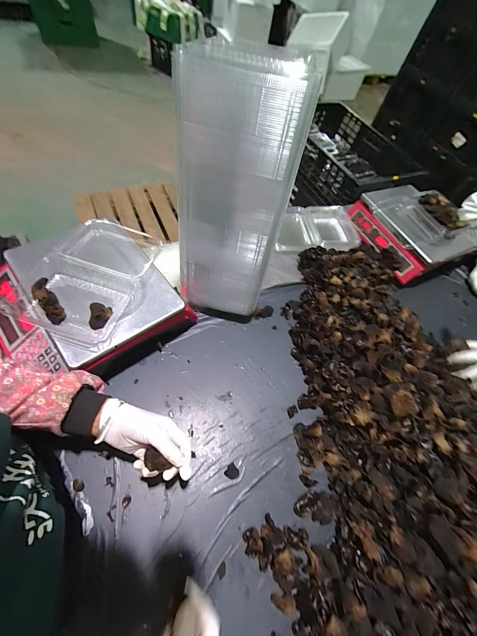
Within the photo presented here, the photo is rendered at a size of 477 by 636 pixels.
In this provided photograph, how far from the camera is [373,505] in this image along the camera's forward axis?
0.429 m

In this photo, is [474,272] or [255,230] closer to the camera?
[255,230]

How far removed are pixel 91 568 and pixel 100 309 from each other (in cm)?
38.8

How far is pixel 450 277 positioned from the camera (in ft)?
2.699

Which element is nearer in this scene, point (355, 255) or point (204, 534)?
point (204, 534)

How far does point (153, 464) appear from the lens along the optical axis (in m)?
0.369

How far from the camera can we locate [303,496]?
0.473 m

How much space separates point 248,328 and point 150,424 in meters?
0.323

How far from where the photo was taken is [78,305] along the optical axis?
18.99 inches

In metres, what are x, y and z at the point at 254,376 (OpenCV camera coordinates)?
(0.034, 0.128, 0.579)

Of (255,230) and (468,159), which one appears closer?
(255,230)

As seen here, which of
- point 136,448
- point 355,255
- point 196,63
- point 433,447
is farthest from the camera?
point 355,255

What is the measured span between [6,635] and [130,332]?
348 mm

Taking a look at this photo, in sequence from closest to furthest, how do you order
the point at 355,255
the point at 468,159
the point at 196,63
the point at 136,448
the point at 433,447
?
the point at 196,63 < the point at 136,448 < the point at 433,447 < the point at 355,255 < the point at 468,159

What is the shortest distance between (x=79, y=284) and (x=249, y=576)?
568 mm

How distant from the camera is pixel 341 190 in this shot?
0.993 m

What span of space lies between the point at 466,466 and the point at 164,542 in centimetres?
49.0

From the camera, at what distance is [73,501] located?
420 mm

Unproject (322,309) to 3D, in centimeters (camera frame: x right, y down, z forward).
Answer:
(20.6, -2.1, 65.1)

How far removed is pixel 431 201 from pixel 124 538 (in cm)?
104.5

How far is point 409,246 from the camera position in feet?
2.251

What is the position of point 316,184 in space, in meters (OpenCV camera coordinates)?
(0.308, -0.524, 1.049)

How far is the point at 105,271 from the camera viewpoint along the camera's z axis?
19.98 inches
